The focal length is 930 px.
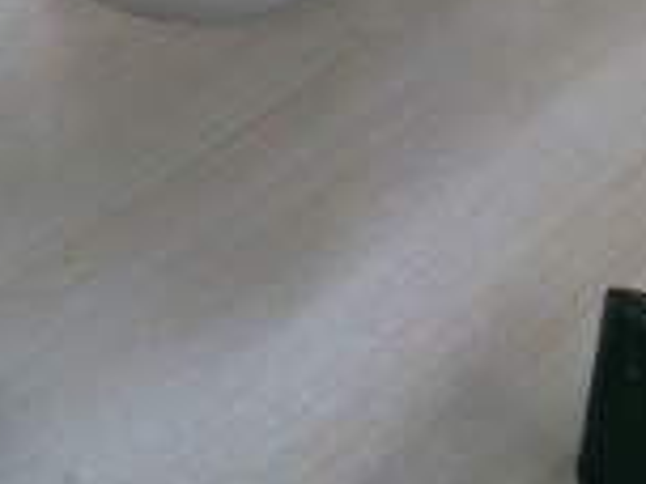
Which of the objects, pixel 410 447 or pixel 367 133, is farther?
pixel 367 133

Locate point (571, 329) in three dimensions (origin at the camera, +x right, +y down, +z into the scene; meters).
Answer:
(0.031, 0.012, 0.128)

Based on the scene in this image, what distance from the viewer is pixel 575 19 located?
15.6 cm

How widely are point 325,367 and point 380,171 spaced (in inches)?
1.25

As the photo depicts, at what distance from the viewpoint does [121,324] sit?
4.60 inches

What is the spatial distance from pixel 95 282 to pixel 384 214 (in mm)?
41

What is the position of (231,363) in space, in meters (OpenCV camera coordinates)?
(-0.012, 0.015, 0.117)

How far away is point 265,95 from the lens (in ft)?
0.456

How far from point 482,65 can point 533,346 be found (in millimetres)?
46

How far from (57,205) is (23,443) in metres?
0.034

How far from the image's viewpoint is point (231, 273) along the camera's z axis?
0.124 metres

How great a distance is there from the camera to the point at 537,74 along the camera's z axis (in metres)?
0.149

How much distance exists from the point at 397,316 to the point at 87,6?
6.8 centimetres

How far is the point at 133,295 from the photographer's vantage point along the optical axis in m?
0.119

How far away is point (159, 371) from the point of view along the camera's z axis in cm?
11.5

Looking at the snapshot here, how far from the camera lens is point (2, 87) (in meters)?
0.132

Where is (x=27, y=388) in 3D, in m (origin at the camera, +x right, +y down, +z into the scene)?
(-0.037, 0.018, 0.110)

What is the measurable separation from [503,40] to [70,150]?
69 millimetres

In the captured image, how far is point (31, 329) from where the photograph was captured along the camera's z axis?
0.374ft
